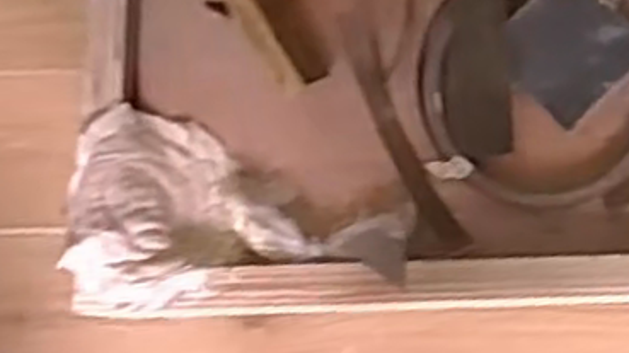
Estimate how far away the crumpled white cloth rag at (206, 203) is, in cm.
99.9
